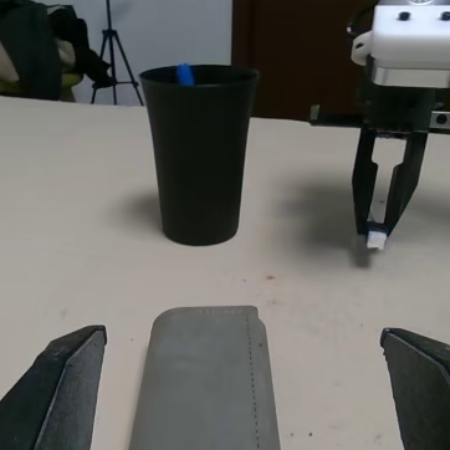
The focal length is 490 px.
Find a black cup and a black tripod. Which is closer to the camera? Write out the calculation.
Black cup: pixel (200, 122), depth ~ 30.4 cm
Black tripod: pixel (110, 35), depth ~ 216.6 cm
Comparison: 30.4 < 216.6
Closer to the camera: black cup
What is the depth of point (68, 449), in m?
0.092
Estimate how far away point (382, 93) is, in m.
0.278
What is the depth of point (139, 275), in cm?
32.7
